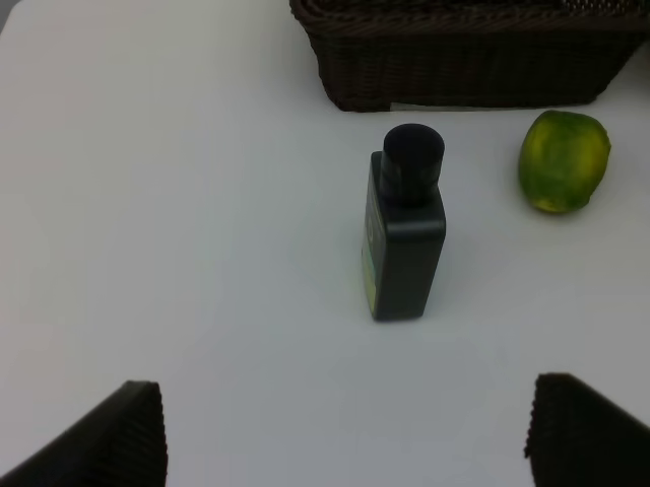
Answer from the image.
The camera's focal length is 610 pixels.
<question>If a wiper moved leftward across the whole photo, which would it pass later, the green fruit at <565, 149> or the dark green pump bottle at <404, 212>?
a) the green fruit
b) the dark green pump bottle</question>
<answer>b</answer>
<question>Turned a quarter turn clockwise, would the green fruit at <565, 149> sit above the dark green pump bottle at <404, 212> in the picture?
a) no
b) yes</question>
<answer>a</answer>
